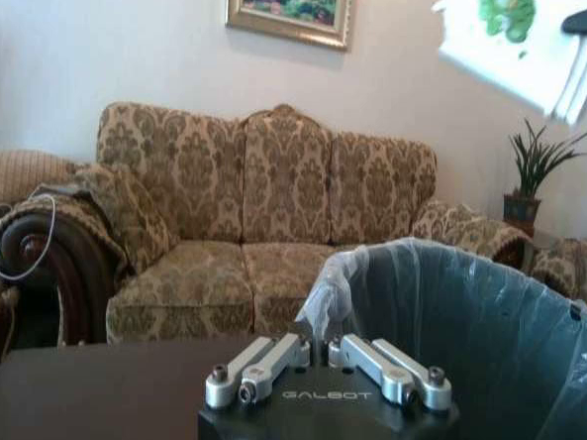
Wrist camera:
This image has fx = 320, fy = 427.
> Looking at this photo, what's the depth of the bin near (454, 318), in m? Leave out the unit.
0.3
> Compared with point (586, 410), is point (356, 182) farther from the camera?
yep
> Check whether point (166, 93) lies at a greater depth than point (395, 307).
yep
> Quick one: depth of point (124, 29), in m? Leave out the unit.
1.9
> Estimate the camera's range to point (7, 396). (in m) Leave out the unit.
0.6
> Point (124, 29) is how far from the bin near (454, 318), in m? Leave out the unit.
2.2
